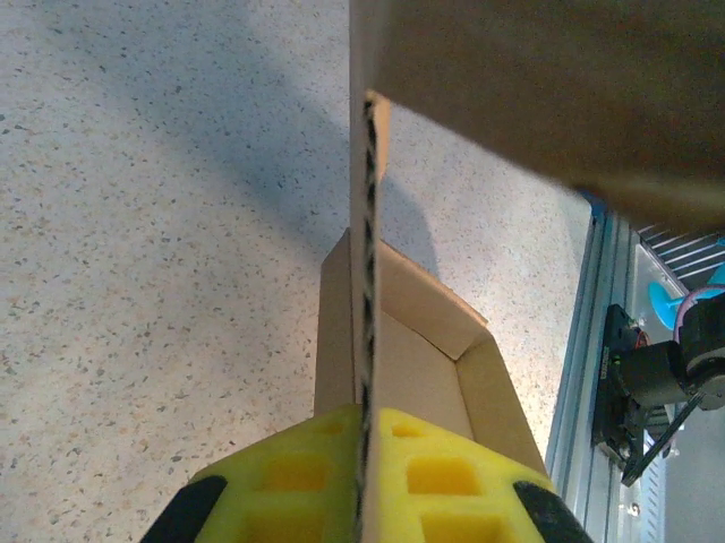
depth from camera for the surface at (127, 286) Around 24.2 cm.
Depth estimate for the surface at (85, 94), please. Around 27.0 cm.
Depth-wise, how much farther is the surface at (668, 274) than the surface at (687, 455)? Around 19.0 cm.
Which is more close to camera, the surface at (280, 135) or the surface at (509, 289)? The surface at (280, 135).
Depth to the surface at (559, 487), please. Around 37.5 cm.
